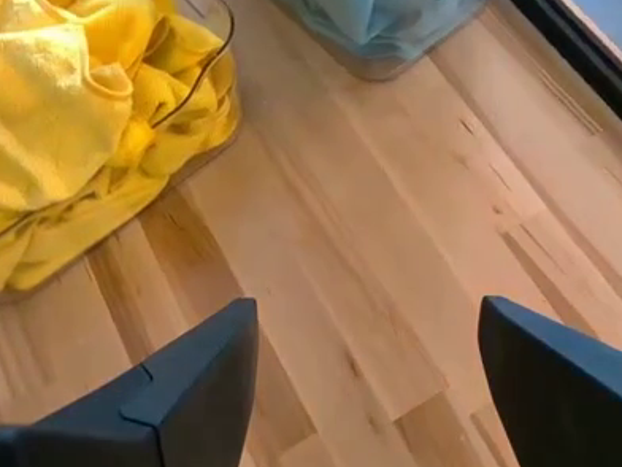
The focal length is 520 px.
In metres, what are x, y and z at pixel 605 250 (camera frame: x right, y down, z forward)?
(0.210, 0.012, 0.359)

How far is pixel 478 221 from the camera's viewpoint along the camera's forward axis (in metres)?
0.372

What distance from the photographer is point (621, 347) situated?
33.5cm

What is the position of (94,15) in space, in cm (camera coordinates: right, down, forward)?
(-13.2, -13.3, 31.5)

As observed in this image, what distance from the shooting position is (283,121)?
16.22 inches

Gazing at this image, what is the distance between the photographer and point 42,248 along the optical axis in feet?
1.120

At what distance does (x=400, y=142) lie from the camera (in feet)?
1.311

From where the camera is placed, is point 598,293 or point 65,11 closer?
point 65,11

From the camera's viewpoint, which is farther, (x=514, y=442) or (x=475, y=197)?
(x=475, y=197)

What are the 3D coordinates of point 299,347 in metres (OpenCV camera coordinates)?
(-0.008, 0.076, 0.348)

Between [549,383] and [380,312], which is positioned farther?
[380,312]

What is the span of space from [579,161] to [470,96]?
0.098 meters

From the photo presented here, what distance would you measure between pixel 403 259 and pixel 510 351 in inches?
10.91

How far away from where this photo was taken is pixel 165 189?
15.57 inches

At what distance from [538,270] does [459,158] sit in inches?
4.03

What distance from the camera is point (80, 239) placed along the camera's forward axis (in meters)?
0.358

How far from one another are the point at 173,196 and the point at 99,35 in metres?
0.124

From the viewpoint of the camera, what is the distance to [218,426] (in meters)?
0.079

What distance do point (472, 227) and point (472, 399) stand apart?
12.0 centimetres

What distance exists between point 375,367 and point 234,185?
6.69 inches

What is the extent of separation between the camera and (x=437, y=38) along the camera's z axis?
0.420m

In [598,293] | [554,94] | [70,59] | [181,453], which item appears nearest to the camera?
[181,453]

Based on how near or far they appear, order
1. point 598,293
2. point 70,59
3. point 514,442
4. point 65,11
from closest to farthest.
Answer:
point 514,442 < point 70,59 < point 65,11 < point 598,293
